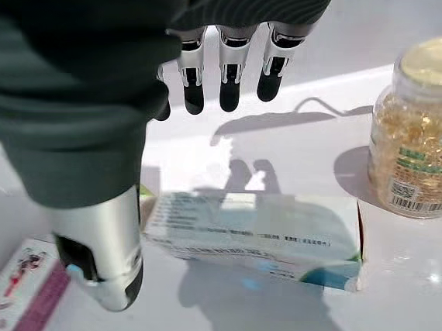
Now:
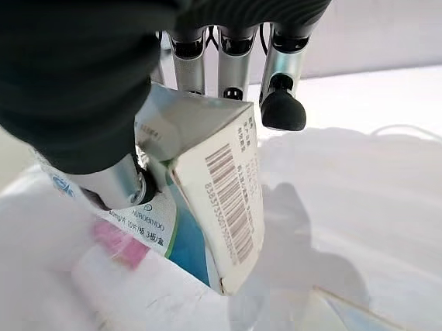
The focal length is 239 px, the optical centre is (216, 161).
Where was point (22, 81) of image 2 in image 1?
on the gripper
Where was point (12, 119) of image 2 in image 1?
on the gripper
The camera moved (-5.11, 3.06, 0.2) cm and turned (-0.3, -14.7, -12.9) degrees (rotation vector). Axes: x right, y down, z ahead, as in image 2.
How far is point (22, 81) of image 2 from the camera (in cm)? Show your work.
Match in image 1: it moves with the camera, so can't triangulate
Depth: about 3.8 cm
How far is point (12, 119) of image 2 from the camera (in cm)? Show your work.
Match in image 1: it moves with the camera, so can't triangulate
Depth: about 4.3 cm
